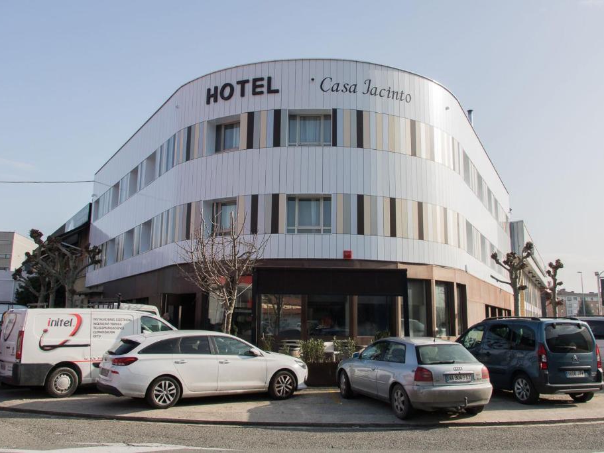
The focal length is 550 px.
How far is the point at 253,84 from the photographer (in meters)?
23.0

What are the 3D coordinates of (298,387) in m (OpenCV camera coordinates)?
(-0.07, 3.58, 12.35)

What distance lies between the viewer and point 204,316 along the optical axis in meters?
22.3

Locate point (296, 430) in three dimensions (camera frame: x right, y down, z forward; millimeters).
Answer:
(-89, 3476, 9409)

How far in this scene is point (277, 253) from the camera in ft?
70.3

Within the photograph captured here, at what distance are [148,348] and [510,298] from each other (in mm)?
36145

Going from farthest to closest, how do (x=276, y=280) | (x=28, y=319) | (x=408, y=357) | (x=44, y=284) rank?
(x=44, y=284) → (x=276, y=280) → (x=28, y=319) → (x=408, y=357)

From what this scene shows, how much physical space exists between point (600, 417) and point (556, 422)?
3.61 feet

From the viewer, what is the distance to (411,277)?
71.6 feet

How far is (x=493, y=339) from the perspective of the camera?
13.2m

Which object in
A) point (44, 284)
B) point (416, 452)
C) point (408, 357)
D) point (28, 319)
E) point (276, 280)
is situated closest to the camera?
point (416, 452)

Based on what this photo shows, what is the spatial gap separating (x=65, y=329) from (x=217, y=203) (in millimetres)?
11237

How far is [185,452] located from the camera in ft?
24.9

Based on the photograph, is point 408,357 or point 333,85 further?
point 333,85

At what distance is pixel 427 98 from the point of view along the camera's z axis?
939 inches

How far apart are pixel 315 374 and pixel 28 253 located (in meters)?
25.4

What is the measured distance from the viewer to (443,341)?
10815 millimetres

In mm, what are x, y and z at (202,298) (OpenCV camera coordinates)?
(-4010, 2915, 22365)

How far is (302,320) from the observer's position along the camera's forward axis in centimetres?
2105

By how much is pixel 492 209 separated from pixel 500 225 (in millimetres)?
3208

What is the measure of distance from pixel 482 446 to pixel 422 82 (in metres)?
18.4

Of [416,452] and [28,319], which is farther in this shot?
[28,319]

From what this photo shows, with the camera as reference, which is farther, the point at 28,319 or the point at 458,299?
the point at 458,299
